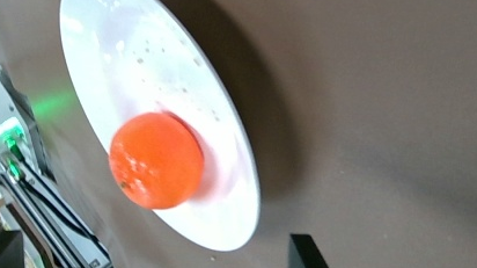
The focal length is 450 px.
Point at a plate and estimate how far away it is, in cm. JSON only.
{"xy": [133, 60], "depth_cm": 34.6}
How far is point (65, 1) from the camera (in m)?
0.34
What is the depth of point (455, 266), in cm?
20.0
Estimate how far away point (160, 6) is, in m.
0.23
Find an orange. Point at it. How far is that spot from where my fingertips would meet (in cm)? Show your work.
Where the fingertips would meet: at (159, 243), depth ~ 16.4 cm
Orange: at (156, 159), depth ~ 30.8 cm
Ahead = object depth - fingertip depth = 30.8 - 16.4 = 14.4 cm
Right of the fingertips ~ -1.2 cm
Down from the fingertips ~ -0.5 cm
Total distance = sqrt(ahead**2 + right**2 + down**2) = sqrt(14.4**2 + (-1.2)**2 + (-0.5)**2) = 14.5 cm
